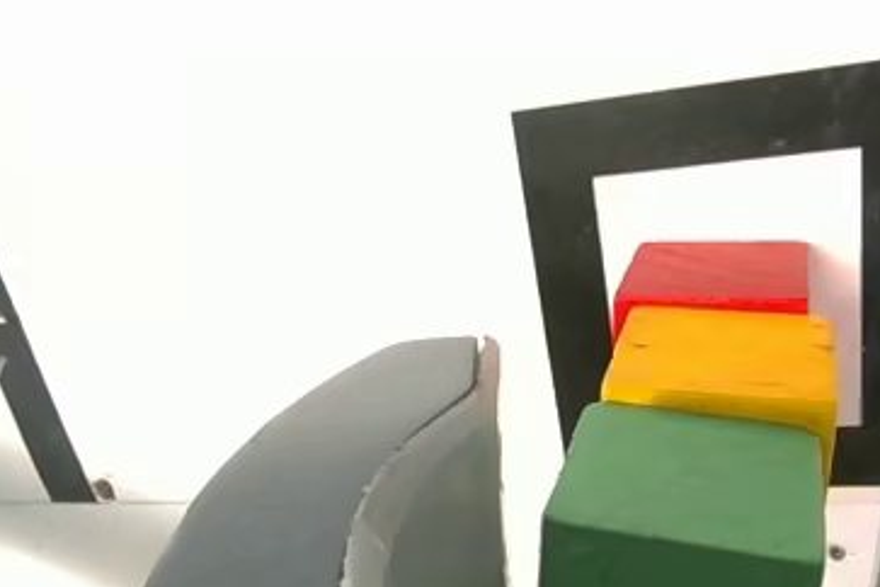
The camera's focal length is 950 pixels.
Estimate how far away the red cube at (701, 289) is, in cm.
19.5
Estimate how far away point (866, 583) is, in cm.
26.7
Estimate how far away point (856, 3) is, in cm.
19.9
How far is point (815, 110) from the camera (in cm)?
21.1
